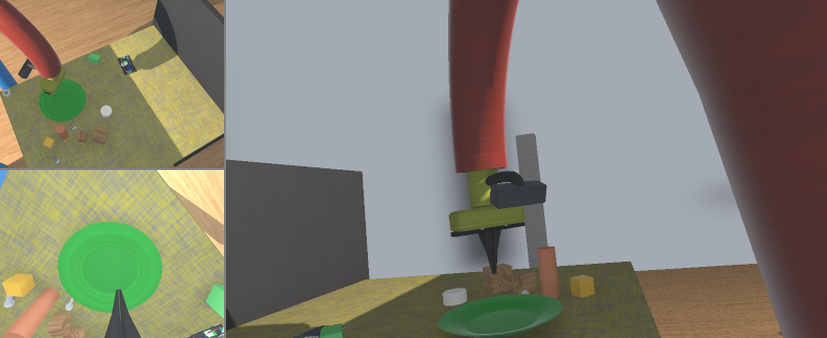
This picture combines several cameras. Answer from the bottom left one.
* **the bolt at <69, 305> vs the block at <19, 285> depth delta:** 1.5 inches
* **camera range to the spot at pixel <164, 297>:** 8.2 inches
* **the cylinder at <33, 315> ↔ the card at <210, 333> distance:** 14.9 inches
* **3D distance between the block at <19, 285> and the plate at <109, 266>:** 6.1 inches
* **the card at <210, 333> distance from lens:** 9.5 inches
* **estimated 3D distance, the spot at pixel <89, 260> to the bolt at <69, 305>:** 4.3 inches
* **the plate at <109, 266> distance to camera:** 7.1 inches
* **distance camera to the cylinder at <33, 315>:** 5.9 inches
